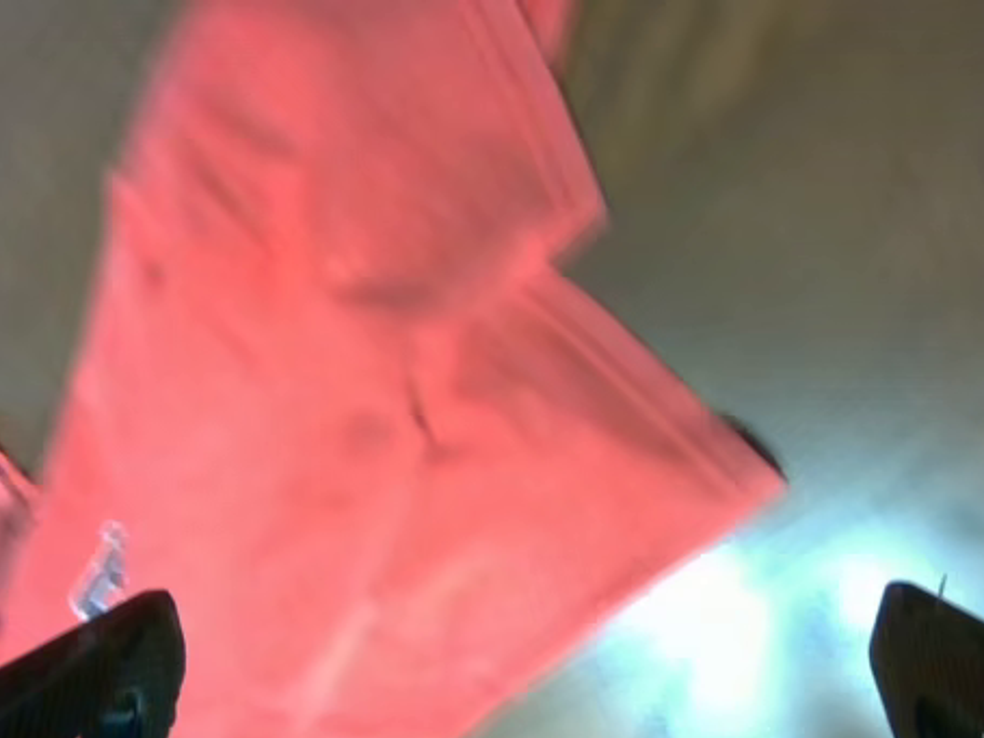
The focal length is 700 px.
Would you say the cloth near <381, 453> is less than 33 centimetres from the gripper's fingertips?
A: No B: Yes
B
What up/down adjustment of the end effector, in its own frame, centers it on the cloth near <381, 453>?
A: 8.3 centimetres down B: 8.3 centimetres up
A
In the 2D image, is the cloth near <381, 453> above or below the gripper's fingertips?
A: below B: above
B
